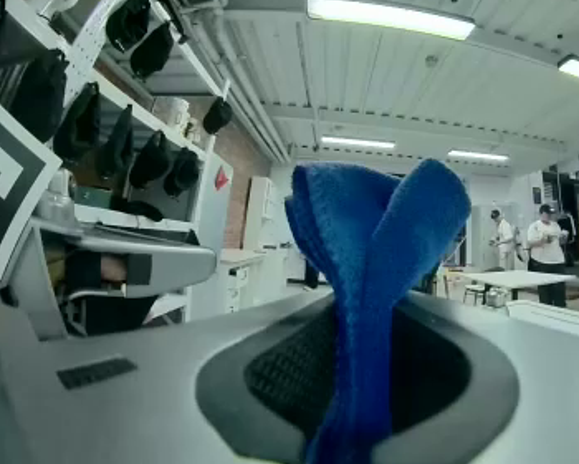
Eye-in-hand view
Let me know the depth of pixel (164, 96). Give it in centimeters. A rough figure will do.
164 cm
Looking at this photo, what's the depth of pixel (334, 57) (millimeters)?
2136 mm
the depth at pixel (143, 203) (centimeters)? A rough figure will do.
118 cm
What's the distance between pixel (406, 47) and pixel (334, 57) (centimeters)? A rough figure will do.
76 cm
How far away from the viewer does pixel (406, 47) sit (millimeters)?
1732 mm
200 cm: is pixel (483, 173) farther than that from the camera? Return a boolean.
true
